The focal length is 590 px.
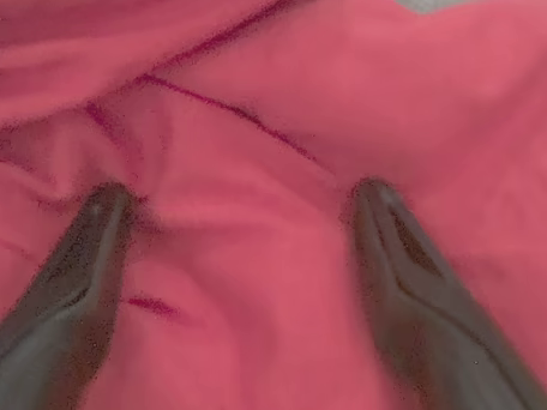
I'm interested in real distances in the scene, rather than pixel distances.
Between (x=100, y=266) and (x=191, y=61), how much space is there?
3.9cm

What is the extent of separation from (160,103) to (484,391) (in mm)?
65

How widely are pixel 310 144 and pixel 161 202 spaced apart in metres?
0.027

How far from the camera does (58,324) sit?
0.245 feet

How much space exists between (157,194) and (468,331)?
5.1 centimetres

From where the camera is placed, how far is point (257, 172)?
9.9 centimetres

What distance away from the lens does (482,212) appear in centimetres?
9.6

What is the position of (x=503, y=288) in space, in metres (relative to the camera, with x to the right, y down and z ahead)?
(0.034, 0.012, 0.090)

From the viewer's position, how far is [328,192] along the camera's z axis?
10.3 centimetres

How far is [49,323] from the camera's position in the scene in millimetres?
74

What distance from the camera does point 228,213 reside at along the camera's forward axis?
0.095 m

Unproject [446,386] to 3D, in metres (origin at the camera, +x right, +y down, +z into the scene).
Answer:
(0.021, 0.022, 0.074)

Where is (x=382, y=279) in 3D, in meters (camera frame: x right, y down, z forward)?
(0.015, 0.011, 0.086)

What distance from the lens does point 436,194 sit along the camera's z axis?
9.9 centimetres

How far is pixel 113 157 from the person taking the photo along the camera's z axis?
0.324 ft

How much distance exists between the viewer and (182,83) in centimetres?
10.0
